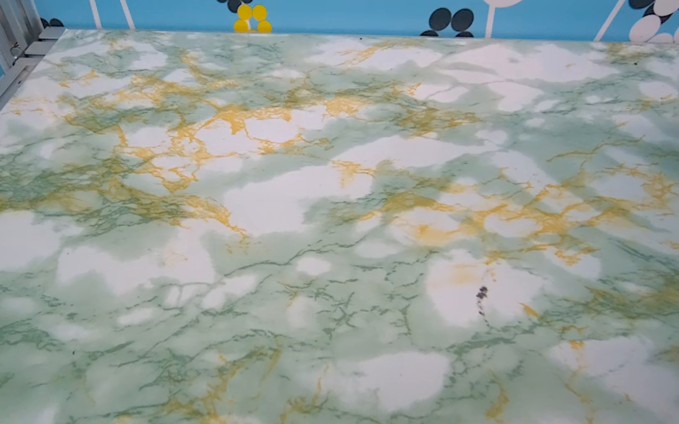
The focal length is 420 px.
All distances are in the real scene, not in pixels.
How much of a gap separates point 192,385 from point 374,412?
7.8 centimetres

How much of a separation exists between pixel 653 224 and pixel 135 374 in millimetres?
286

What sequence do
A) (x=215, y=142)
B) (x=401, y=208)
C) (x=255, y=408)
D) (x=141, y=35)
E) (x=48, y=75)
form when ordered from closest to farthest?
(x=255, y=408)
(x=401, y=208)
(x=215, y=142)
(x=48, y=75)
(x=141, y=35)

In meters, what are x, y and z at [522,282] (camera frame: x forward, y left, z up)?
(0.229, -0.089, -0.033)

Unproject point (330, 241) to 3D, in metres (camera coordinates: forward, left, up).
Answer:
(0.232, 0.006, -0.015)

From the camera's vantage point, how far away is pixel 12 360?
0.546 feet

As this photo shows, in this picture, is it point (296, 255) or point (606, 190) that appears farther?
point (606, 190)

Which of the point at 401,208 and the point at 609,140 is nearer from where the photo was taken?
the point at 401,208

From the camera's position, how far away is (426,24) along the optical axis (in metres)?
0.433

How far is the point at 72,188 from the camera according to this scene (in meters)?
0.236

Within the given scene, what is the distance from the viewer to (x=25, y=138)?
259 millimetres

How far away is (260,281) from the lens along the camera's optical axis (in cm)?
21.0

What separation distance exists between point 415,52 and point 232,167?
7.89 inches

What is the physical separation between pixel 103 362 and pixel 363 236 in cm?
14.4

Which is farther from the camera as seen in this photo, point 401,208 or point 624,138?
point 624,138

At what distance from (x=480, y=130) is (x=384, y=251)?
129 mm

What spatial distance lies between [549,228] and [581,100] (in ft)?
0.455

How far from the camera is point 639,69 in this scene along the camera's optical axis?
1.260ft

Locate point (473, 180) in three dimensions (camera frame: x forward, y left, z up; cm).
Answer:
(27.6, -7.9, 1.8)

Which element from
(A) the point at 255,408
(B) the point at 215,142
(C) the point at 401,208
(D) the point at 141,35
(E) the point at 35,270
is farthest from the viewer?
(D) the point at 141,35

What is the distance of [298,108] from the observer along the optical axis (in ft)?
1.018

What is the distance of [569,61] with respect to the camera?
0.384 meters

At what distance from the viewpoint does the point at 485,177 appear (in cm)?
27.9
